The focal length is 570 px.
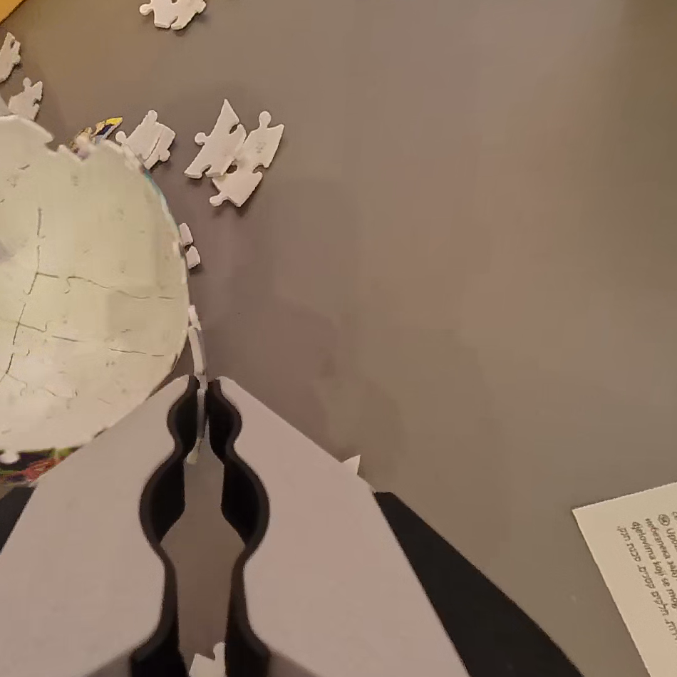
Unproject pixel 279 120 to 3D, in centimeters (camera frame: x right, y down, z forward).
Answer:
(-3.1, -9.5, 27.8)

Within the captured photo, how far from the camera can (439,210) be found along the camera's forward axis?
0.235m

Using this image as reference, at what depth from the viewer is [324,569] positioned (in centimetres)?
7.8

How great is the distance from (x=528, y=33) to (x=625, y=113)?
2.07 inches

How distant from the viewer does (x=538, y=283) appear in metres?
0.213

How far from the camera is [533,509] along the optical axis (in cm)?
18.2

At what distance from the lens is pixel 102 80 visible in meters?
0.330

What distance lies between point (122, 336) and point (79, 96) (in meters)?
0.201

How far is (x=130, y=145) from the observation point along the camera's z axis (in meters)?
0.297

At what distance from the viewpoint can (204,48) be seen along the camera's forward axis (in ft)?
1.027

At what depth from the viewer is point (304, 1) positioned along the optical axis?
0.304m

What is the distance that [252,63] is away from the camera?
0.298m

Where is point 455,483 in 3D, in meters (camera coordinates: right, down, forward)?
(0.035, 0.047, 0.190)

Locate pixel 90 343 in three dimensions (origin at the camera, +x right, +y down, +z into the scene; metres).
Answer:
(-0.094, 0.002, 0.205)
